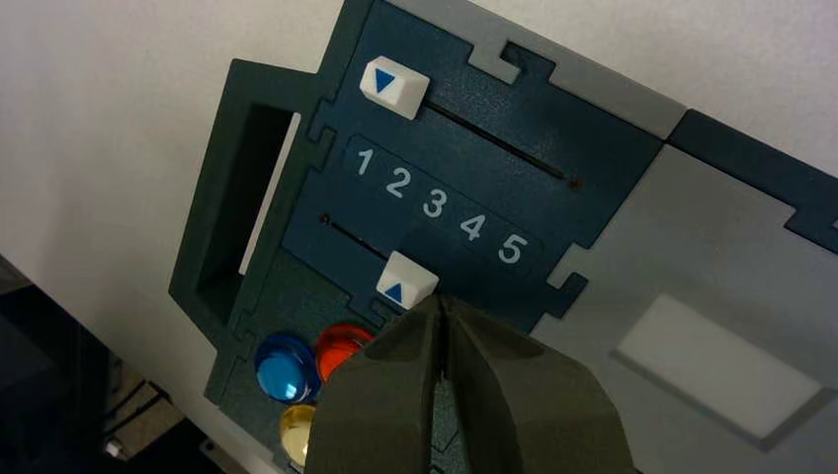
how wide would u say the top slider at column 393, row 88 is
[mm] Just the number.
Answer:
19
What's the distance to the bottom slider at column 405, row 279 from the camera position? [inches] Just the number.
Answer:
5.7
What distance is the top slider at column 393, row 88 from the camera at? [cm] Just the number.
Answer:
12.4
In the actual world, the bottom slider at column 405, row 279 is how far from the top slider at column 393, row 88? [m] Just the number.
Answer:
0.063
